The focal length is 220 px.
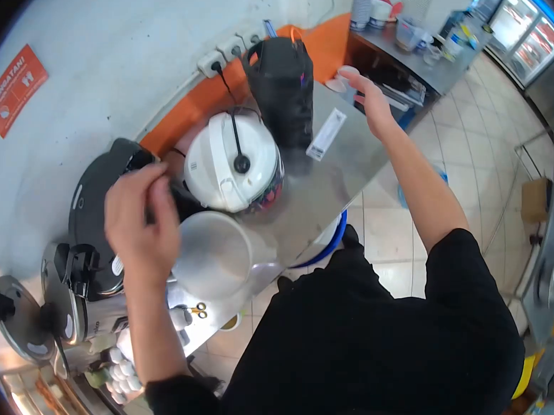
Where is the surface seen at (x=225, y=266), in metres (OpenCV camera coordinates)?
(-0.144, 0.162, 0.577)

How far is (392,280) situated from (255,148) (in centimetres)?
144.5

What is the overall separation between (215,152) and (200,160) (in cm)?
6.3

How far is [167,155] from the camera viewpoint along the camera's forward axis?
0.813 meters

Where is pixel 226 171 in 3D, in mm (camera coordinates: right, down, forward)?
(-116, -82, 487)

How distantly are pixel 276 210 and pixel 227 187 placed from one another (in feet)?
1.490

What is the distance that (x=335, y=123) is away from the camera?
737 millimetres

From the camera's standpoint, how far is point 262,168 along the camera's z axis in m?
0.519

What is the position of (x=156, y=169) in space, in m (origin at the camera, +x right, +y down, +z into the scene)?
(-0.125, -0.040, 0.199)

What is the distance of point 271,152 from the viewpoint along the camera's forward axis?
20.66 inches

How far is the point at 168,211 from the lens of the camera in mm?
212

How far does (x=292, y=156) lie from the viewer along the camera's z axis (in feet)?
2.898

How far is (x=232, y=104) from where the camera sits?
0.822 metres

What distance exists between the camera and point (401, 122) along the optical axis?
124.0 centimetres

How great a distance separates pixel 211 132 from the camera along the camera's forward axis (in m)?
0.507
